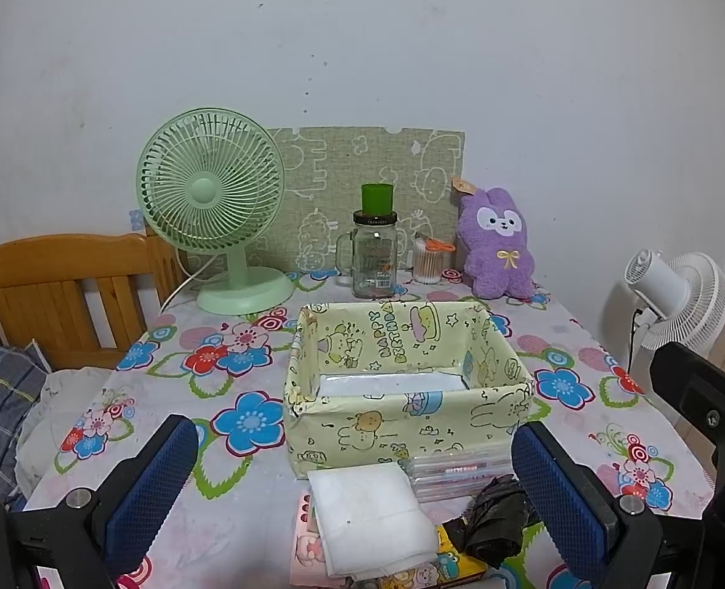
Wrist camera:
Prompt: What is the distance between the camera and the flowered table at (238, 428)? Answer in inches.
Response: 14 inches

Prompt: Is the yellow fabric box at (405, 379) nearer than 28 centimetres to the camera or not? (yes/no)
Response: no

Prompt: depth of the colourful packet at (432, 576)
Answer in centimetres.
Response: 20 centimetres

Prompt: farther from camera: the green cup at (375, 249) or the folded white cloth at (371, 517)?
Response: the green cup

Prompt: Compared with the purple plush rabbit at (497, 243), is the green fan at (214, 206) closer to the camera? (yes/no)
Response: yes

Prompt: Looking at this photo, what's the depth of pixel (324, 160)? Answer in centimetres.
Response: 68 centimetres

